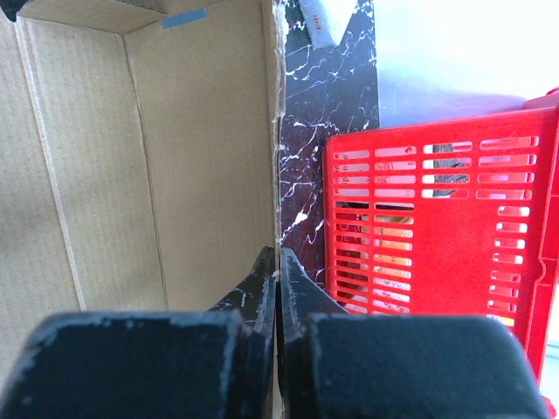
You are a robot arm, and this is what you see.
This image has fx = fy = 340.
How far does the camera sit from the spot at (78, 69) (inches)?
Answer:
Close to 6.3 in.
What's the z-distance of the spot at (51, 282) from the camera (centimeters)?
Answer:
Estimated at 15.9 cm.
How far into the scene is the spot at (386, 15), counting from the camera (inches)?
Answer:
The spot at (386, 15) sits about 21.7 in away.
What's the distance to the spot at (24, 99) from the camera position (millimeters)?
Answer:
Close to 143 mm.
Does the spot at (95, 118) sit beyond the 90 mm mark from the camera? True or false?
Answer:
True.
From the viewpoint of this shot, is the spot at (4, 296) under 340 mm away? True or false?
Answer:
True.
